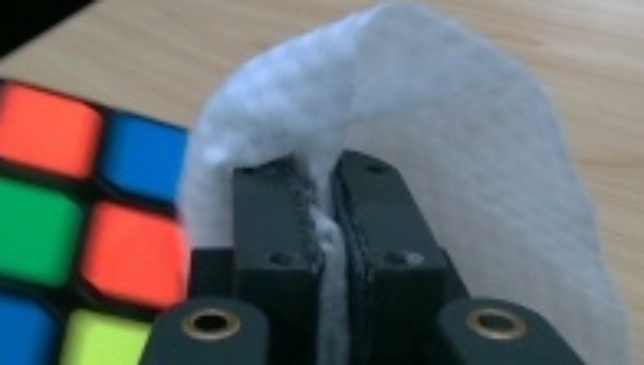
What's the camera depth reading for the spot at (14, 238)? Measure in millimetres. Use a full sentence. The spot at (14, 238) is at a depth of 114 millimetres.
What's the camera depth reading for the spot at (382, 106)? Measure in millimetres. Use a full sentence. The spot at (382, 106) is at a depth of 117 millimetres.
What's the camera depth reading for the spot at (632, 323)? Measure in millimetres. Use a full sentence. The spot at (632, 323) is at a depth of 233 millimetres.
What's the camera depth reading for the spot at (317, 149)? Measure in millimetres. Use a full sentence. The spot at (317, 149) is at a depth of 107 millimetres.
